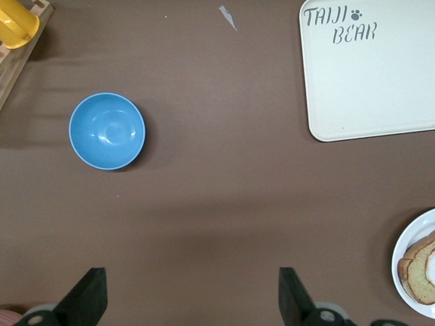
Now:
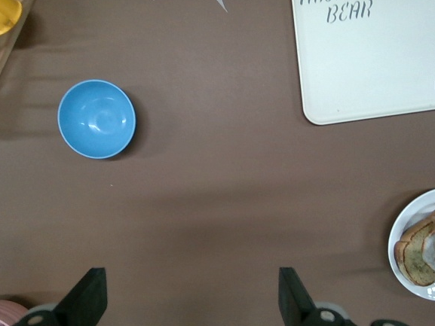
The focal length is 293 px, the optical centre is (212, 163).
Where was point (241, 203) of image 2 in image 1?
[246, 217]
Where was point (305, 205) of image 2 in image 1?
[310, 220]
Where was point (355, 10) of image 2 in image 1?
[360, 33]
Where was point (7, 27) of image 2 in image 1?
[25, 40]
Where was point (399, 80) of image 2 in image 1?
[402, 100]
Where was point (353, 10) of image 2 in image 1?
[358, 32]
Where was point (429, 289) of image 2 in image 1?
[433, 308]
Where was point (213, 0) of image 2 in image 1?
[224, 19]
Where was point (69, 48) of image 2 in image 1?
[82, 61]
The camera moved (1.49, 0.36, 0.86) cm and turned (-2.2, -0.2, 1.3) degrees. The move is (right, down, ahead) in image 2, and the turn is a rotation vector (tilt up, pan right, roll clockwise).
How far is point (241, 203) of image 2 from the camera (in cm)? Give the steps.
Match in image 1: (246, 217)
Lens distortion: small
With the camera's turn undone = (246, 217) rotated by (2.2, 0.2, -1.3) degrees = (248, 205)
Parallax in x = 248 - 241 = 7 px, too small to triangulate
Depth by eye ~ 56.4 cm
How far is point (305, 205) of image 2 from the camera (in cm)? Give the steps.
Match in image 1: (310, 220)
Lens distortion: small
With the camera's turn undone = (310, 220) rotated by (2.2, 0.2, -1.3) degrees = (312, 206)
Parallax in x = 312 - 305 = 7 px, too small to triangulate
Depth by eye ~ 56.2 cm
